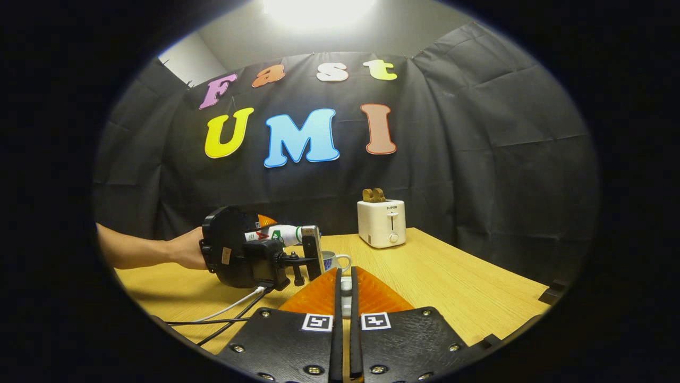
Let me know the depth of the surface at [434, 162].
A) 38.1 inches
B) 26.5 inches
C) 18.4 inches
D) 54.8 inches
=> B)
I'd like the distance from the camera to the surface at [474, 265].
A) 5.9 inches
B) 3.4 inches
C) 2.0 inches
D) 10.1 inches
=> D)
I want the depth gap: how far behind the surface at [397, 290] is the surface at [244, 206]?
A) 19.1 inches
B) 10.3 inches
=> A)
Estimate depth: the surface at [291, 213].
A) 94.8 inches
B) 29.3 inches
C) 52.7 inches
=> B)
